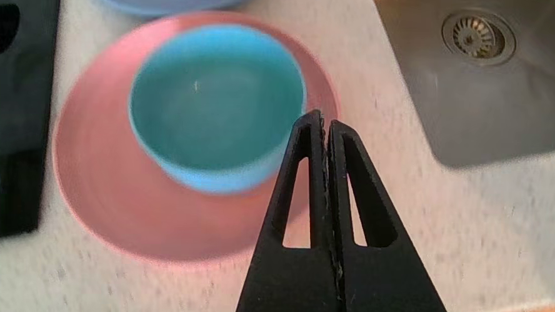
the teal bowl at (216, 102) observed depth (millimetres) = 302
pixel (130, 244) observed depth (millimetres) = 255
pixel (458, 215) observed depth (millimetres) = 279
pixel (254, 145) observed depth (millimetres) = 285
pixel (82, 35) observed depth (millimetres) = 345
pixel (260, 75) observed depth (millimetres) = 287
